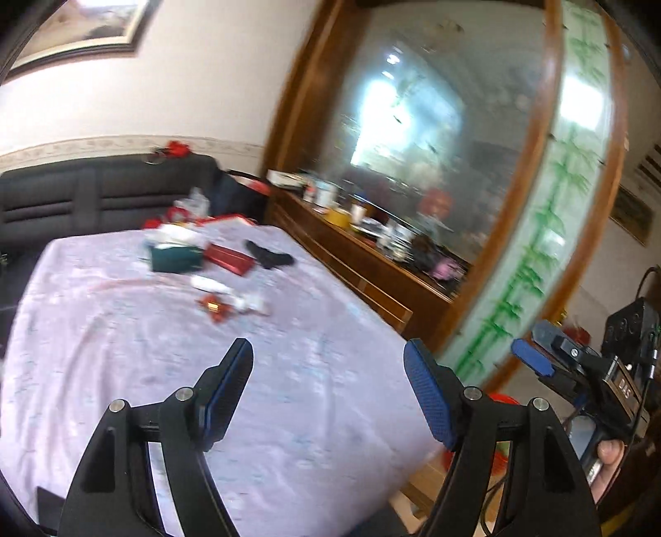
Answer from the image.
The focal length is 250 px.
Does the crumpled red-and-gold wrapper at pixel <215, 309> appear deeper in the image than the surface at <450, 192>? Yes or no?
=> No.
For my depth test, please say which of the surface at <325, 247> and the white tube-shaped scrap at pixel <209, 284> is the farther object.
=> The farther one is the surface at <325, 247>.
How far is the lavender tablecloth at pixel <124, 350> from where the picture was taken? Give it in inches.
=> Looks like 12.7in.
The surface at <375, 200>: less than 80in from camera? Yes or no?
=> Yes.
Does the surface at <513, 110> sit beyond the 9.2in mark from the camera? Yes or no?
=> Yes.
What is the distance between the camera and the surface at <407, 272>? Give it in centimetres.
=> 79.3cm from the camera.
